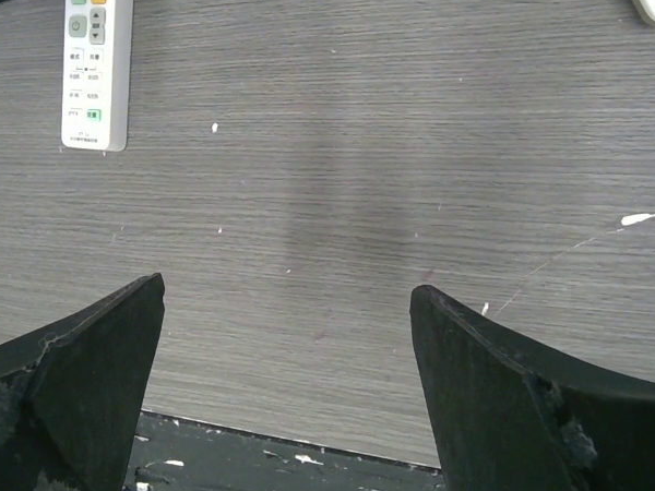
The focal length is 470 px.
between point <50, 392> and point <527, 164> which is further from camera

point <527, 164>

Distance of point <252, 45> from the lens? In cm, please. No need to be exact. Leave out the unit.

27

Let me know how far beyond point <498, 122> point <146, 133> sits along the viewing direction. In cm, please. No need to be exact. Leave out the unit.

4

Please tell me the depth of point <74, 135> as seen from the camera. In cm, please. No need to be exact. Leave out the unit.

28

